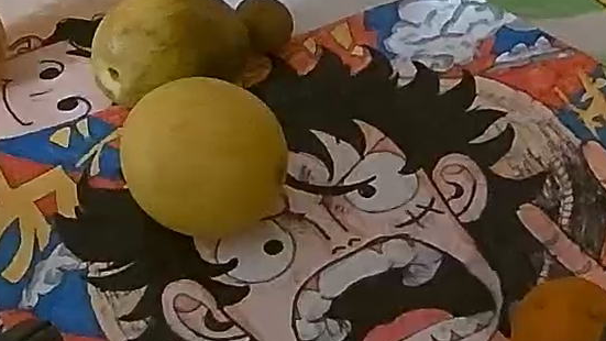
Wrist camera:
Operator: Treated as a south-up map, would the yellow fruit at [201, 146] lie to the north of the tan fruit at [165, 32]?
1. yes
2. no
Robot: 1
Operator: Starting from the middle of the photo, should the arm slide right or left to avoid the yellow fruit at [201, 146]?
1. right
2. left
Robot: 1
